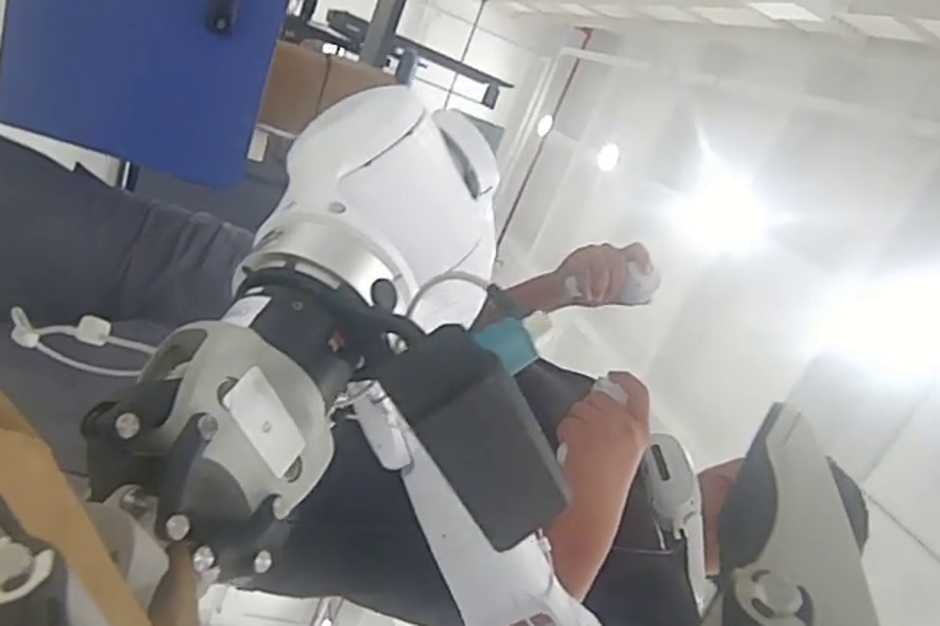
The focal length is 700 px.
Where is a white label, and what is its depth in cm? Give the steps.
Location: (255, 402)
Edges: (237, 382), (295, 460)
Size in pixels = √((295 − 237)² + (460 − 382)²) = 97 px
Actual size ≈ 3.7 cm
Depth = focal length × actual size / size in pixels = 700 × 3.7 / 97 = 26.7 cm
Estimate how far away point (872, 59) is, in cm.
577.1
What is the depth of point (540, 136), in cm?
879.2
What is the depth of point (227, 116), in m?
0.645
